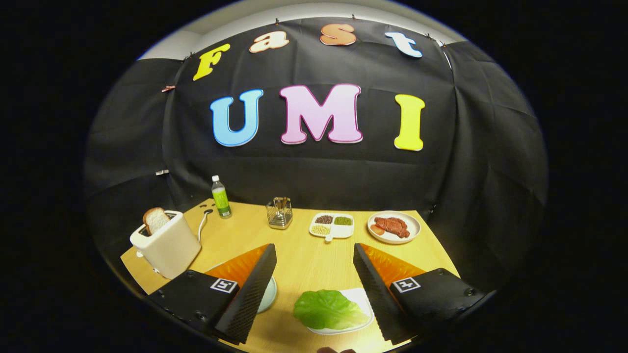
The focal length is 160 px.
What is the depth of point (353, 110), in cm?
61.6
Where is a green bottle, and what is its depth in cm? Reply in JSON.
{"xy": [219, 192], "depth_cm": 59.9}
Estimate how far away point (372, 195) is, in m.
0.74
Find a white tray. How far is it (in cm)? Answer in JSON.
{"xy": [341, 232], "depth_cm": 52.4}
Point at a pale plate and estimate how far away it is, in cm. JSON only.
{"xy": [389, 238], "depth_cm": 45.8}
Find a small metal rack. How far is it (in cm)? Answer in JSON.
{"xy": [280, 206], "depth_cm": 53.9}
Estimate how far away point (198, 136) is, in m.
0.74
